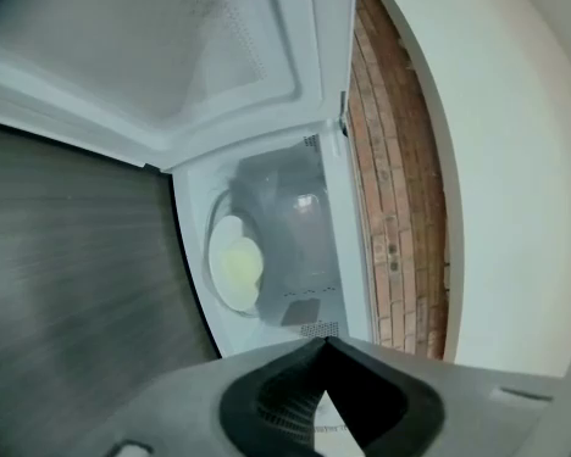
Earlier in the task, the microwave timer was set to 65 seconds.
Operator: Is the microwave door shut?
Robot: No, the microwave door is open.
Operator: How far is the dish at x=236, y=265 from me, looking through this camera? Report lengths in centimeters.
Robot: 30.1
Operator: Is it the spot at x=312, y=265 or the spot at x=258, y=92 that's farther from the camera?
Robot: spot at x=312, y=265
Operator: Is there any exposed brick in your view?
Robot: Yes, a strip of exposed brick is visible.
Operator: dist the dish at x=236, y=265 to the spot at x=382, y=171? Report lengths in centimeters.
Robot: 61.0
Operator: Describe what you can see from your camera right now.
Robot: I'm looking at an open white microwave with a white dish and something pale yellow inside it. Beside it are a strip of reddish-brown brick and a pale wall, with a dark grey surface on the other side. Part of my gripper, with black fingers, shows at the edge of the view.
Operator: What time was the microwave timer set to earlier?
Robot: The timer was set to 65 seconds.
